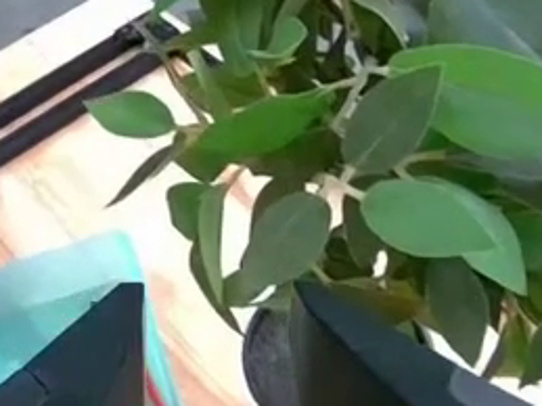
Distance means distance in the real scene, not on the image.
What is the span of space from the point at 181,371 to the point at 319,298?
1.700 feet

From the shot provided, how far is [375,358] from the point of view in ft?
0.261

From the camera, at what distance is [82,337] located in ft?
0.261

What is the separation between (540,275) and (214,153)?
12.4cm

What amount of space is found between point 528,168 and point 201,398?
1.433 ft

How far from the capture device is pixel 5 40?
220.2cm

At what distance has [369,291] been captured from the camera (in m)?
0.224

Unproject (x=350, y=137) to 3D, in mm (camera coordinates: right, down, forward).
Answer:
(20, -18, 186)

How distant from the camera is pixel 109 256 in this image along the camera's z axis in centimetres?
62.4

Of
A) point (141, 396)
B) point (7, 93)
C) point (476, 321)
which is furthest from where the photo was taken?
point (7, 93)

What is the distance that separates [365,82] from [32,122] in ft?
2.156

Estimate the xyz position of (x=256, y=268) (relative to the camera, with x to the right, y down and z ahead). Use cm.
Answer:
(-0.4, 1.7, 17.7)

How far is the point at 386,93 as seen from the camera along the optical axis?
0.590 ft

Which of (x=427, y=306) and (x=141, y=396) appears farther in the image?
(x=427, y=306)

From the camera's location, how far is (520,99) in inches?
6.95

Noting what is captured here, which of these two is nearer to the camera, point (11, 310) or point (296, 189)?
point (296, 189)

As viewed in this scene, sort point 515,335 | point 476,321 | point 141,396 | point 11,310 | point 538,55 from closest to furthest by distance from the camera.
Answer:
point 141,396, point 538,55, point 476,321, point 515,335, point 11,310

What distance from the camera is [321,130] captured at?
0.201 metres

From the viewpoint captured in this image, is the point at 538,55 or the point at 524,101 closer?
the point at 524,101

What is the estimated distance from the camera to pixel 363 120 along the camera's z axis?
0.184 metres

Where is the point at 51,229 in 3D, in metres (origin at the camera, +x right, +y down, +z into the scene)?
(-0.231, 0.028, 0.689)

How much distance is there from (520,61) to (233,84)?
0.096m

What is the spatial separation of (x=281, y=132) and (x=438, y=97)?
4.5 cm
